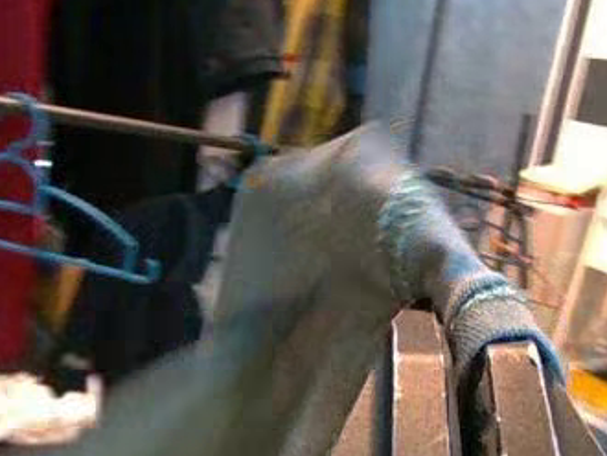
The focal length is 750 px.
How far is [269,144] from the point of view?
0.992 metres

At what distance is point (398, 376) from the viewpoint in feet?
0.262

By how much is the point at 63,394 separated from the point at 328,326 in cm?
95.2

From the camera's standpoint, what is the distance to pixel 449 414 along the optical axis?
0.245ft

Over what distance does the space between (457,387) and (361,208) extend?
0.055 m

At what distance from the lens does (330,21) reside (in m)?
0.966

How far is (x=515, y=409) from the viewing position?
0.074 metres

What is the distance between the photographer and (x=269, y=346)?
0.138 m

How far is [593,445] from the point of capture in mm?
72

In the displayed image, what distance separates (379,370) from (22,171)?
81.6 centimetres

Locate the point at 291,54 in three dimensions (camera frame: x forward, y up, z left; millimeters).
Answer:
(961, 224, 14)

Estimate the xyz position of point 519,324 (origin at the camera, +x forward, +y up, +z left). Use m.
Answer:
(0.087, -0.012, -0.026)

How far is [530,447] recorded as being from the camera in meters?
0.070

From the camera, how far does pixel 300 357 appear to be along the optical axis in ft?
0.438

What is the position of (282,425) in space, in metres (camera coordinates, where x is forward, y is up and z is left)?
(0.130, -0.034, 0.003)
